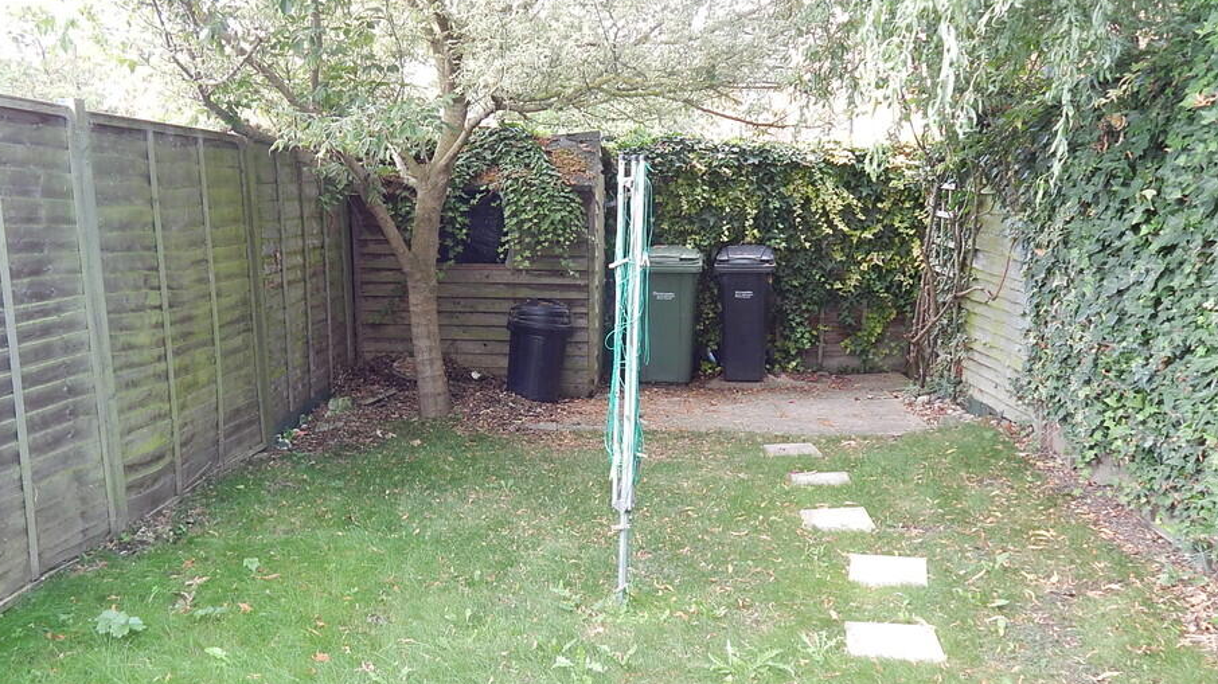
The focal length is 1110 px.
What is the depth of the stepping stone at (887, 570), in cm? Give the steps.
Endpoints: (847, 570), (928, 572)
Real size ≈ 32.4 cm
Size in the image = √((928 − 847)² + (572 − 570)²) = 81 px
Distance from the camera = focal length × real size ÷ size in the image = 1110 × 32.4 ÷ 81 = 444.0 cm
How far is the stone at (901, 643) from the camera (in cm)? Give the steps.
Endpoints: (844, 639), (940, 644)
Real size ≈ 32.2 cm
Size in the image = √((940 − 844)² + (644 − 639)²) = 96 px
Distance from the camera = focal length × real size ÷ size in the image = 1110 × 32.2 ÷ 96 = 372.3 cm
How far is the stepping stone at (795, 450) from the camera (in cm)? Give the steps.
Endpoints: (763, 449), (818, 450)
Real size ≈ 33.0 cm
Size in the image = √((818 − 763)² + (450 − 449)²) = 55 px
Distance from the camera = focal length × real size ÷ size in the image = 1110 × 33.0 ÷ 55 = 666.0 cm
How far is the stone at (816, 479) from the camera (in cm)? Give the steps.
Endpoints: (790, 479), (850, 478)
Real size ≈ 31.9 cm
Size in the image = √((850 − 790)² + (479 − 478)²) = 60 px
Distance from the camera = focal length × real size ÷ size in the image = 1110 × 31.9 ÷ 60 = 590.1 cm
